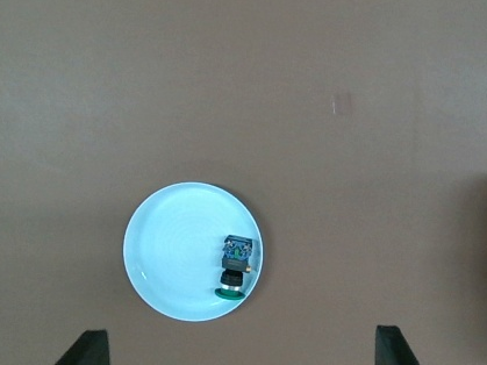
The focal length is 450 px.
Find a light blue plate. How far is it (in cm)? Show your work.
Position in the image: (178, 230)
Edges: (192, 183), (192, 321)
Size in the image = 321 - 183 = 138 px
Real size ≈ 18.3 cm
Distance = focal length * real size / size in the image = 450 * 18.3 / 138 = 59.7 cm
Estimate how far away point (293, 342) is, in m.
0.603
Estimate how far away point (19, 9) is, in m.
0.604
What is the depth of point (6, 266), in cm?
62.1
